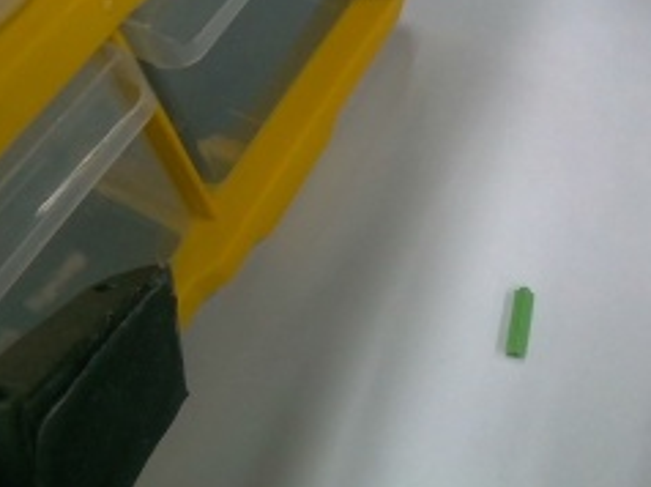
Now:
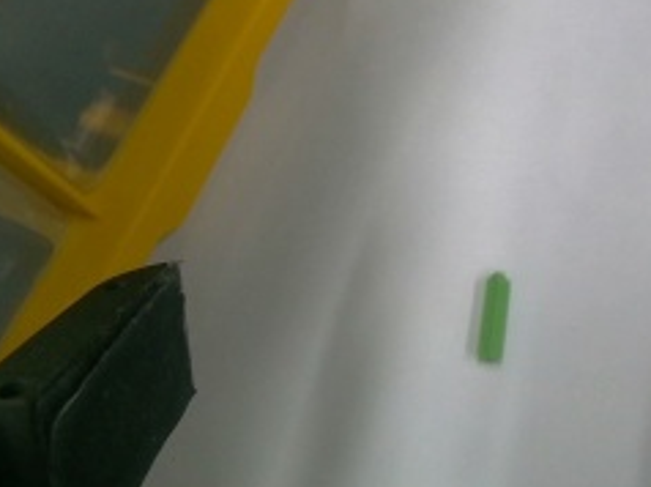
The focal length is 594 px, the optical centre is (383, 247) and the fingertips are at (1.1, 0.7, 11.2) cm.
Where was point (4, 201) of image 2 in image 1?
[158, 197]
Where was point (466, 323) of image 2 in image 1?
[497, 328]
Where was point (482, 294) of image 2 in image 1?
[510, 304]
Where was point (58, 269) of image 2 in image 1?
[181, 258]
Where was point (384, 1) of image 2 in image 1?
[439, 73]
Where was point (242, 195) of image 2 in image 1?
[319, 215]
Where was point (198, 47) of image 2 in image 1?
[294, 98]
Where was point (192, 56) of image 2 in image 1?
[289, 104]
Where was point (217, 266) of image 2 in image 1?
[297, 268]
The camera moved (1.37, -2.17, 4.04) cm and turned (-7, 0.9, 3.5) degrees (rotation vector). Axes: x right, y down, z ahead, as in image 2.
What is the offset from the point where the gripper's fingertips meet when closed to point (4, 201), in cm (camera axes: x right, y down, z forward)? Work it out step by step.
Same point in image 1: (158, 197)
Lens distortion: small
Without the rotation = (158, 197) rotated by (7, -0.9, -3.5) degrees = (138, 137)
Parallax in x = 138 - 4 = 134 px
Pixels from centre = 138 - 383 = -245 px
Depth = (focal length × move right - pixels from centre × move ahead) / parallax = (594 × 1.37 - (-245) × 4.04) / 134 = (813.78 - (-989.8)) / 134 = 1803.58 / 134 = 13.5 cm
Right of the camera = (x - centre x) × depth / focal length = (4 - 383) × 13.5 / 594 = -8.6 cm
Down from the camera = (y - centre y) × depth / focal length = (201 - 247) × 13.5 / 594 = -1.0 cm
From the fingertips = (right, down, depth) - fingertips = (-8.6, -1.0, 13.5) - (1.1, 0.7, 11.2) = (-9.7, -1.7, 2.3) cm
If I closed now, would that point be between the fingertips? no
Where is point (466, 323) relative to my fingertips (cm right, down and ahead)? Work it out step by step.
Same point in image 1: (497, 328)
Lens distortion: small
Without the rotation = (497, 328) rotated by (7, -0.9, -3.5) degrees = (489, 248)
Parallax in y = 248 - 323 = -75 px
Pixels from centre = 248 - 247 = 1 px
Depth = (focal length × move down - pixels from centre × move ahead) / parallax = (594 × (-2.17) - 1 × 4.04) / (-75) = (-1288.98 - 4.04) / (-75) = -1293.02 / (-75) = 17.2 cm
Right of the camera = (x - centre x) × depth / focal length = (466 - 383) × 17.2 / 594 = 2.4 cm
Down from the camera = (y - centre y) × depth / focal length = (323 - 247) × 17.2 / 594 = 2.2 cm
From the fingertips = (right, down, depth) - fingertips = (2.4, 2.2, 17.2) - (1.1, 0.7, 11.2) = (1.3, 1.5, 6.0) cm
If I closed now, would that point be between the fingertips? no
